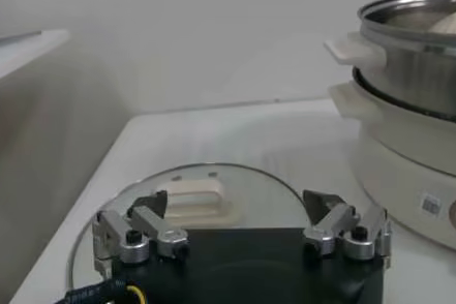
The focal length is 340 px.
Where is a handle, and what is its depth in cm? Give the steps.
Position in the image: (354, 51)
Opposite edges: (328, 50), (384, 50)
Apparent size = 384 − 328 = 56 px
True size ≈ 5.6 cm
Distance from the camera = focal length × true size ÷ apparent size = 340 × 5.6 ÷ 56 = 34.0 cm
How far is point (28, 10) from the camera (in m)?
0.663
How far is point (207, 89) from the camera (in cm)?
72.3
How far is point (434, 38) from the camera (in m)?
0.272
